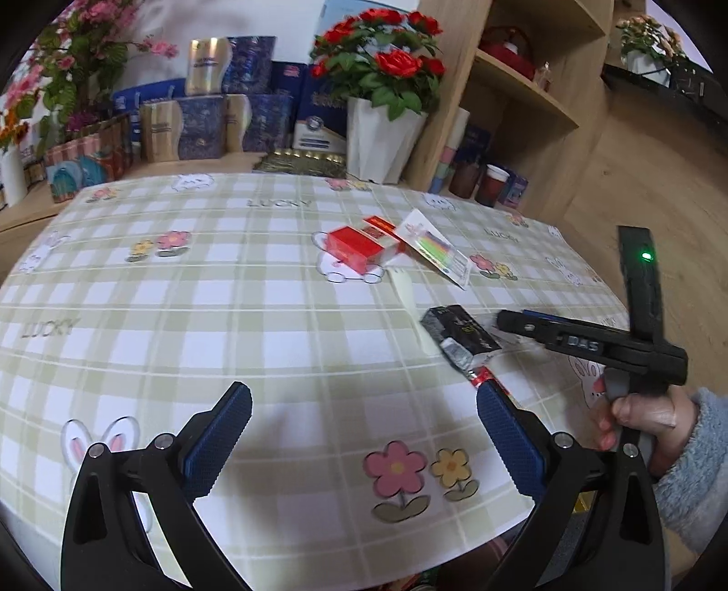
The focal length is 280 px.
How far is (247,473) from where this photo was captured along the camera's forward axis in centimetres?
13.2

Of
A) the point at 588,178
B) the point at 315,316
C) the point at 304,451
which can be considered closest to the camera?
the point at 304,451

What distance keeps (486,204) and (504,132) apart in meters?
0.38

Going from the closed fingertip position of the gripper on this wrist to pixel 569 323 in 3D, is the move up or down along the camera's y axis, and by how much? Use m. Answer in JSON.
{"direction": "up", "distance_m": 0.020}

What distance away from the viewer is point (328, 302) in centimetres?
25.0

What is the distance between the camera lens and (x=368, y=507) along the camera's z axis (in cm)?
13.3

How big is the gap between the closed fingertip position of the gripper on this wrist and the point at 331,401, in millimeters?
64

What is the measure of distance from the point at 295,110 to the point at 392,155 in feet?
1.05

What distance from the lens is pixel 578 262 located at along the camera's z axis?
21.74 inches

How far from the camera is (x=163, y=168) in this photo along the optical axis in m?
0.49

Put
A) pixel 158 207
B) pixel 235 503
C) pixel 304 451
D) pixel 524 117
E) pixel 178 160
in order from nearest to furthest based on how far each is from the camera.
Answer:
pixel 235 503, pixel 304 451, pixel 158 207, pixel 178 160, pixel 524 117

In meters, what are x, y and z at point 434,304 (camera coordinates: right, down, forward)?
(0.075, 0.002, 0.283)

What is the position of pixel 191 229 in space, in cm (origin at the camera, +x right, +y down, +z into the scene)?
(-20.5, -8.8, 28.5)

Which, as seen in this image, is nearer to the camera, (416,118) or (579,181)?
(416,118)

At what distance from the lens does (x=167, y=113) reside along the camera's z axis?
43.1cm

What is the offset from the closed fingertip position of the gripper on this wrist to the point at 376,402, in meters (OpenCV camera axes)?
(0.011, 0.036, 0.059)

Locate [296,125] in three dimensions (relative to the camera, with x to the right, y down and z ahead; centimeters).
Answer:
(-17.9, -48.2, 64.1)

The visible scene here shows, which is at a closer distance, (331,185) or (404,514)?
(404,514)

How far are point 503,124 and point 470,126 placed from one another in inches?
6.53

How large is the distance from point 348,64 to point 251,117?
1.056 ft

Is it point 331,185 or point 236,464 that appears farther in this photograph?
point 331,185

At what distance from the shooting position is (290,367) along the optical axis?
0.19m

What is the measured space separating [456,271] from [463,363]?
14.5 cm

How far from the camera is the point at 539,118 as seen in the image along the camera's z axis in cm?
60.9

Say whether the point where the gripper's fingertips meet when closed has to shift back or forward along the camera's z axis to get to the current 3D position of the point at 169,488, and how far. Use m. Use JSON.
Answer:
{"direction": "back", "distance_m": 0.087}

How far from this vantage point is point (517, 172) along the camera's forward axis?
756mm

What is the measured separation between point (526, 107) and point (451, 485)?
3.421ft
